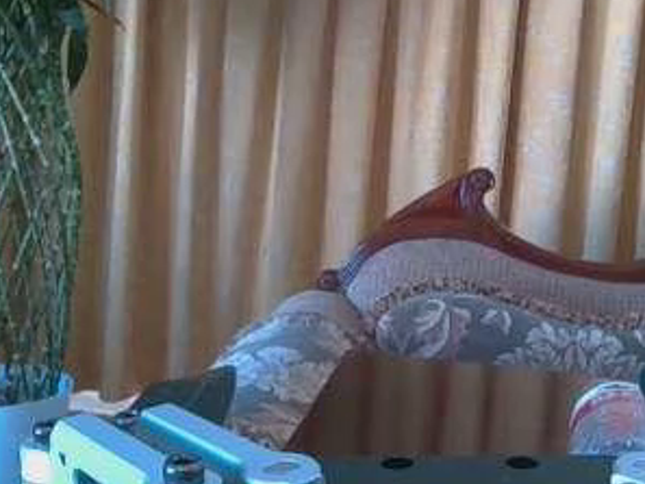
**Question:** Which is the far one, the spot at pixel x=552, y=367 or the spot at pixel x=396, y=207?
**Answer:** The spot at pixel x=396, y=207

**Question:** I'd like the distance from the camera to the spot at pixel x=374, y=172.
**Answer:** Roughly 2.47 metres

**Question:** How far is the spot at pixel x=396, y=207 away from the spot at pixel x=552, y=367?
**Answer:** Roughly 0.95 metres

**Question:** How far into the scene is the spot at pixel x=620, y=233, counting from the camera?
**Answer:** Roughly 2.35 metres

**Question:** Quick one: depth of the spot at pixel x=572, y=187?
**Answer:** Roughly 2.35 metres

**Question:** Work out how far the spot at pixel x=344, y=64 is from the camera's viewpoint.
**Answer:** Roughly 2.43 metres

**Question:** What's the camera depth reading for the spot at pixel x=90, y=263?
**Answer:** Roughly 2.60 metres

